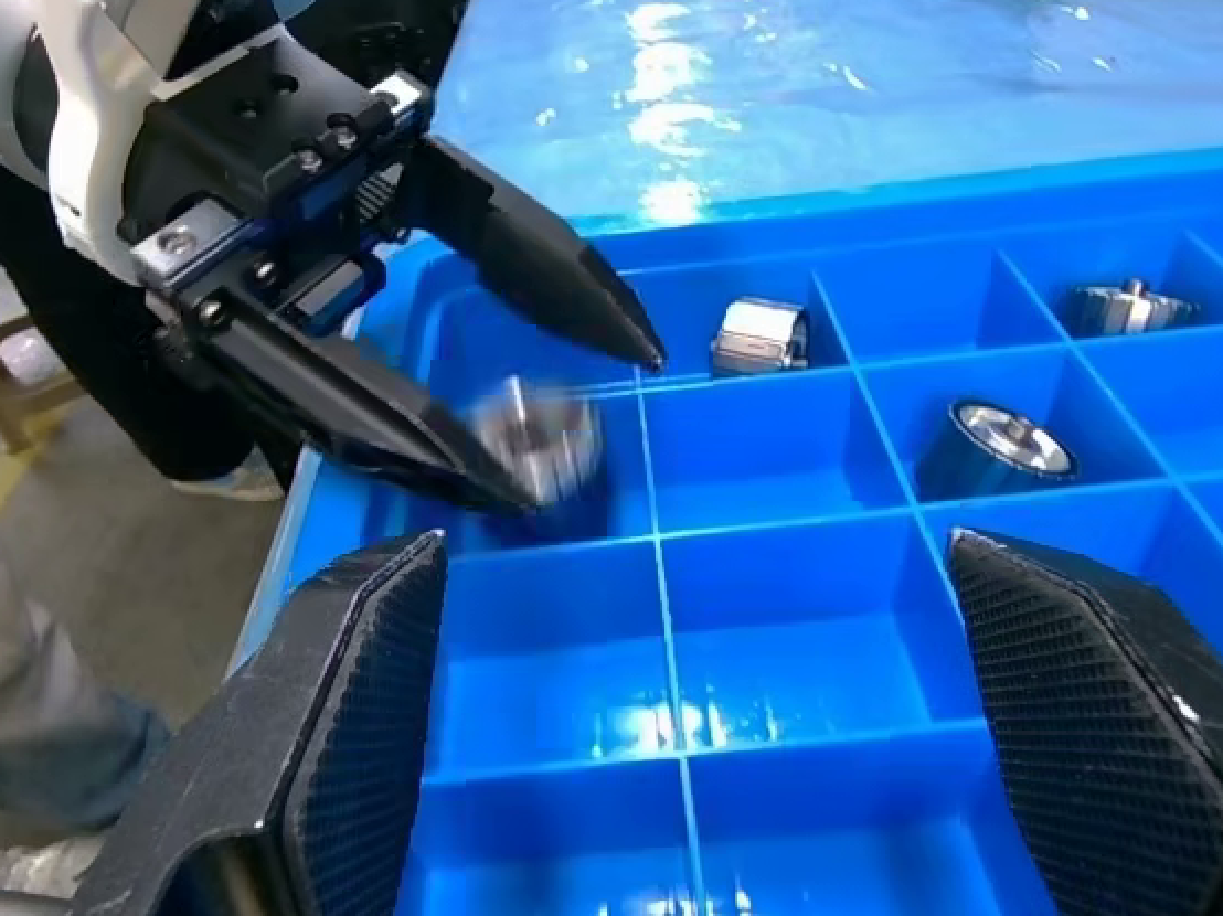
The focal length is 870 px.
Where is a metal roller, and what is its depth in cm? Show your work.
Pixel: (987, 453)
Opposite edges: (926, 454), (1053, 438)
Size in the image = √((1053 - 926)² + (454 - 438)²) = 128 px
True size ≈ 2.9 cm
Depth = focal length × true size / size in the image = 870 × 2.9 / 128 = 19.7 cm
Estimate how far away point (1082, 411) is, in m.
0.21
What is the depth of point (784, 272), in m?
0.24
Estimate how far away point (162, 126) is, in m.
0.17
